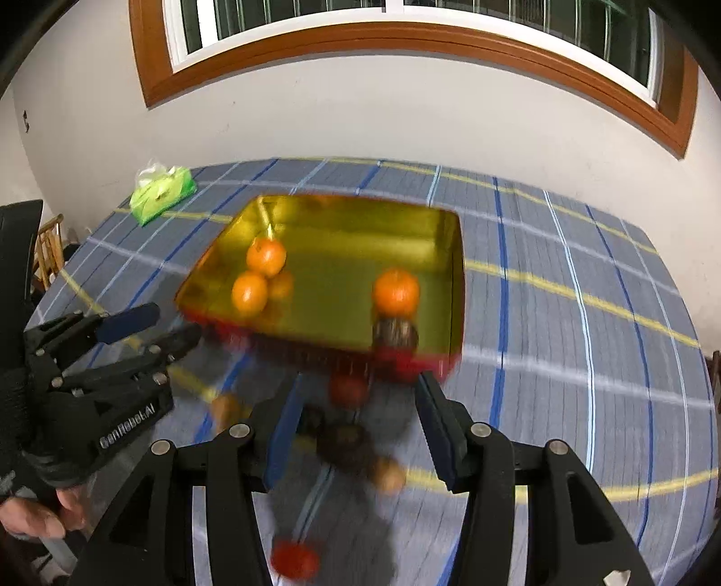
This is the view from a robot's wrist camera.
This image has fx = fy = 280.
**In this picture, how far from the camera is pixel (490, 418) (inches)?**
Looks like 7.2 in.

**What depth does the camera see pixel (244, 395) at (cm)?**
About 20.4 cm.

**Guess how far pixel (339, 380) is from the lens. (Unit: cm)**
Roughly 18.8 cm.

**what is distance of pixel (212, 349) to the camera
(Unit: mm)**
Estimated at 232 mm.

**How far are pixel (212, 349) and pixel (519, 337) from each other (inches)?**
Close to 11.2 in.

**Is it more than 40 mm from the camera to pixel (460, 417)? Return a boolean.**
true

